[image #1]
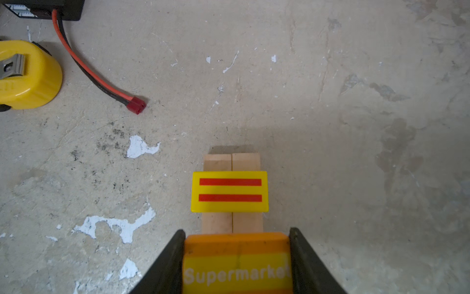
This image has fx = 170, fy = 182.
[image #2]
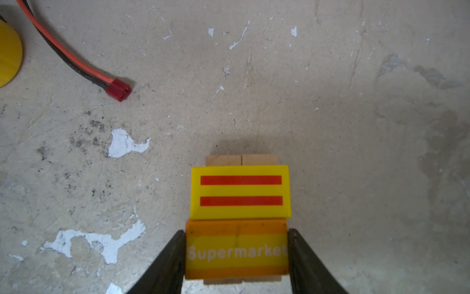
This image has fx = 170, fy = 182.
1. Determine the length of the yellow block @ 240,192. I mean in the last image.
5.7 centimetres
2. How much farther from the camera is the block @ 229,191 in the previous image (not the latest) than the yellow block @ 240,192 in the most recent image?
2.9 centimetres
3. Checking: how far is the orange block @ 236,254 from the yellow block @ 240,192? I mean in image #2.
3.1 centimetres
